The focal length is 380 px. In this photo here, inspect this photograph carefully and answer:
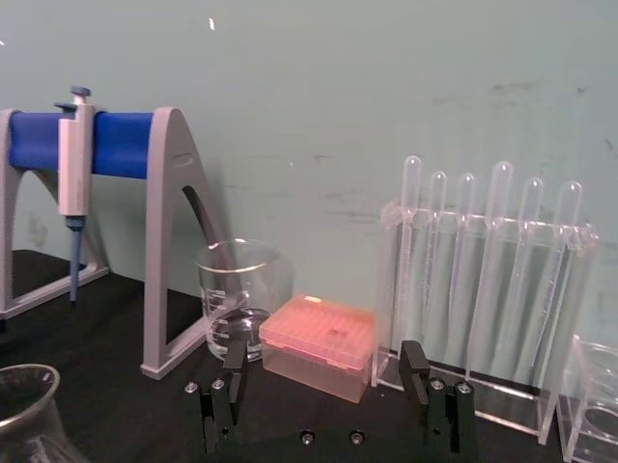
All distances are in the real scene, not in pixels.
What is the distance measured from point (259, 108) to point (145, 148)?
0.129 metres

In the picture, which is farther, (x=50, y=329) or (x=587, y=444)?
(x=50, y=329)

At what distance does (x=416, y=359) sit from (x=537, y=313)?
0.268 metres

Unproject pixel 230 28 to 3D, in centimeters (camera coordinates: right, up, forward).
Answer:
(-8.3, 22.1, 41.0)

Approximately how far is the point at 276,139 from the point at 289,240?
0.120 metres

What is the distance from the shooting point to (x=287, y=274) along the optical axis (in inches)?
18.84

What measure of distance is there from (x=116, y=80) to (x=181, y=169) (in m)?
0.228

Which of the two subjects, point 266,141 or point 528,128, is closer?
point 528,128

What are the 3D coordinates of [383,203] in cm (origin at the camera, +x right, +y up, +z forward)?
(8.0, 3.0, 39.5)

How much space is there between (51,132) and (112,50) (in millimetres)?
140

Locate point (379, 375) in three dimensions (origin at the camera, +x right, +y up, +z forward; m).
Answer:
(0.074, -0.148, 0.390)

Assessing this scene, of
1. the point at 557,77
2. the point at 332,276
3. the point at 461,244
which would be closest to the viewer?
the point at 557,77

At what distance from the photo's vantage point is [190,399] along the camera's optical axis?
0.441ft

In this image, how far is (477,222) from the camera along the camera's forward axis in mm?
329

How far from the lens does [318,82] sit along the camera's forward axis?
0.385 m

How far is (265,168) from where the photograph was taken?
44.7cm

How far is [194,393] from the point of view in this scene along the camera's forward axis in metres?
0.136

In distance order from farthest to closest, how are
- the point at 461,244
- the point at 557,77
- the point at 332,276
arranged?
the point at 332,276 → the point at 461,244 → the point at 557,77

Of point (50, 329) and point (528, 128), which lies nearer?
point (528, 128)

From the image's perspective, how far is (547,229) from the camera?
302mm

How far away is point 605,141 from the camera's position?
293 millimetres

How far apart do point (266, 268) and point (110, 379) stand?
20.5cm

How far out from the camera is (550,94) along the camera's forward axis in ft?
0.981
